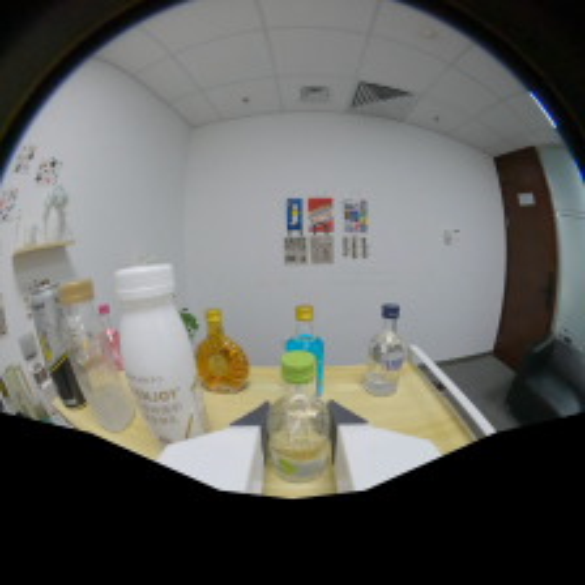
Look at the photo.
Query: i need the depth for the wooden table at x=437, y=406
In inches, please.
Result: 7 in
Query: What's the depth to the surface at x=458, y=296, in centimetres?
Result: 188 cm
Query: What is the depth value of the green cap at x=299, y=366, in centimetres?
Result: 10 cm
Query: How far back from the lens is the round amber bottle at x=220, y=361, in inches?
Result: 9 in
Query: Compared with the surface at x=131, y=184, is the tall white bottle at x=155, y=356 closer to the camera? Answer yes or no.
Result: yes
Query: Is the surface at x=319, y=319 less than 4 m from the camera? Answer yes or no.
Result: yes
